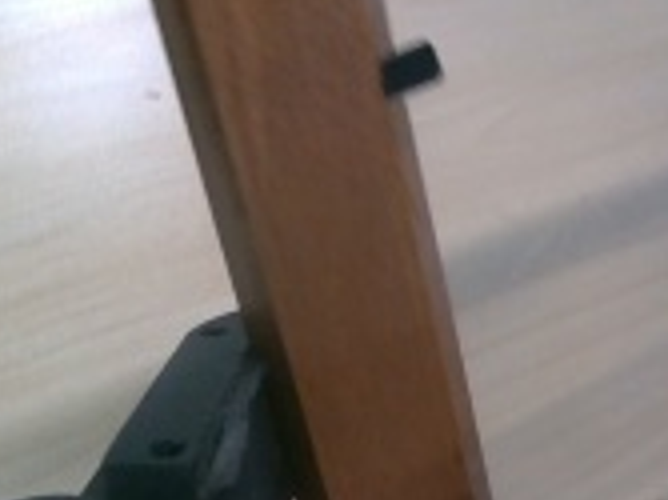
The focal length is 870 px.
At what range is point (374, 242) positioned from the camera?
3.25 inches

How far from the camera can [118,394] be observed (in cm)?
19.1

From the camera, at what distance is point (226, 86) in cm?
7.6

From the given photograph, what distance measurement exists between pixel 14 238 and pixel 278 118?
152 mm

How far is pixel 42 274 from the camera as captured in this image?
20.7 cm

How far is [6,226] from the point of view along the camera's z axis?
0.214m

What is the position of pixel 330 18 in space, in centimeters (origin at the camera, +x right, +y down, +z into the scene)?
(0.0, -2.1, 8.0)

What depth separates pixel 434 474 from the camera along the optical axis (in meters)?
0.085

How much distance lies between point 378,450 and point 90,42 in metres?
0.210

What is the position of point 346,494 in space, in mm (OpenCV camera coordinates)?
(1, 23, 81)

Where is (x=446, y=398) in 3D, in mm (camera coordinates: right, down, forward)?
(11, 15, 86)

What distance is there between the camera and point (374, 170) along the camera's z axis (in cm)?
8.2

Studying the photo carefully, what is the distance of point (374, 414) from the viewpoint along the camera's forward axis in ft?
0.270

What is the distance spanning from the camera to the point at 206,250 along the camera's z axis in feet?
0.729
